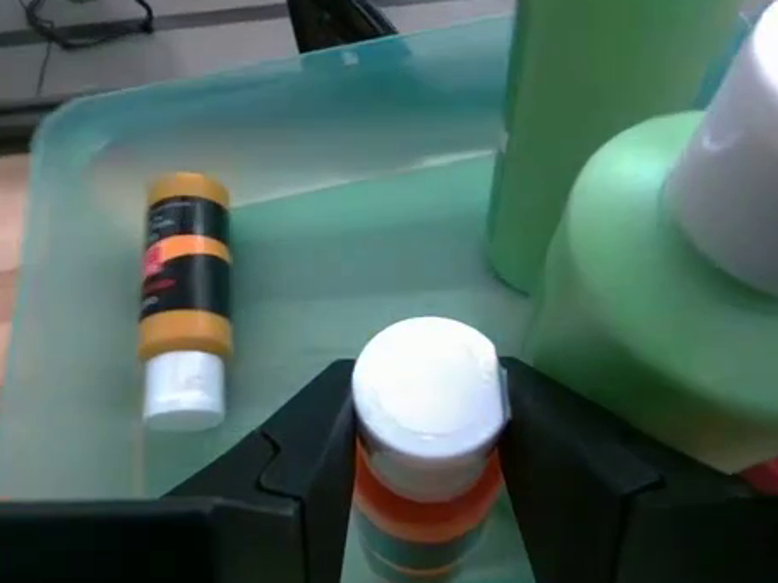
Operator: will need to grip the white cap near x=427, y=371, how wide is it
[centimetres] Reply in plain English.
Robot: Probably around 2.4 centimeters.
